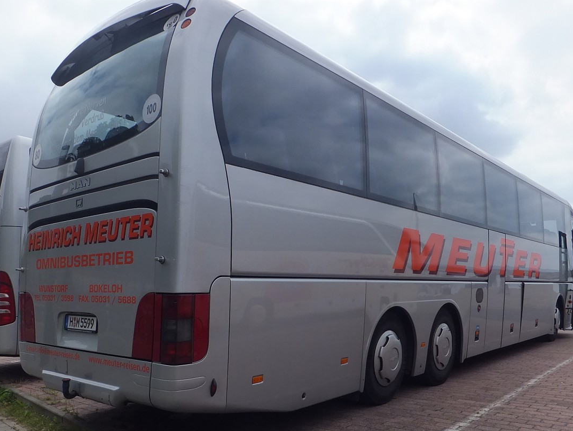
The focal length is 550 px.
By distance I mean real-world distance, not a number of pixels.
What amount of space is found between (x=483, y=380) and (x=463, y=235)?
214cm

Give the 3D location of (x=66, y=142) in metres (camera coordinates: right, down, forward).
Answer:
(-2.08, -0.69, 5.20)

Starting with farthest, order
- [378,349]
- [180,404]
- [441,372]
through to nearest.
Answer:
[441,372]
[378,349]
[180,404]

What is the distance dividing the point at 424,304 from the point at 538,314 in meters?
6.07

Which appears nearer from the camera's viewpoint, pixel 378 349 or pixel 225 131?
pixel 225 131

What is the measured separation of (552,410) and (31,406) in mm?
5765

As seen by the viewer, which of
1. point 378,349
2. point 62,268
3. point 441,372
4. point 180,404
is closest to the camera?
point 180,404

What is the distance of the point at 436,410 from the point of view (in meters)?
6.13

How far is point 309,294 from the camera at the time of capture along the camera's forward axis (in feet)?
16.4

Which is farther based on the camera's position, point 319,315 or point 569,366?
point 569,366

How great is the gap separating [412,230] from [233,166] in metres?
3.25

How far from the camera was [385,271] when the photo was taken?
6.18m

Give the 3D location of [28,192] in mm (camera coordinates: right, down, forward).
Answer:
(-2683, -244, 5735)

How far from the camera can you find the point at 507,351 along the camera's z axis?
1177 cm

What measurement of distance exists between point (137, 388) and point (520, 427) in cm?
377

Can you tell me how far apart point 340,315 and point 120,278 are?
2205mm

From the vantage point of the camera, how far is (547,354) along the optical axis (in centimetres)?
1124

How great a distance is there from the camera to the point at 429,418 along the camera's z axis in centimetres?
574

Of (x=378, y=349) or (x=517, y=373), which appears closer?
(x=378, y=349)

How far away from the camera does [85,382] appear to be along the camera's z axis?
4.50 meters

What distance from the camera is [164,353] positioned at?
392 cm

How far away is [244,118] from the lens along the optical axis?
453 centimetres

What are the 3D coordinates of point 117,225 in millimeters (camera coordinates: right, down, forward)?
(-1346, 77, 4403)
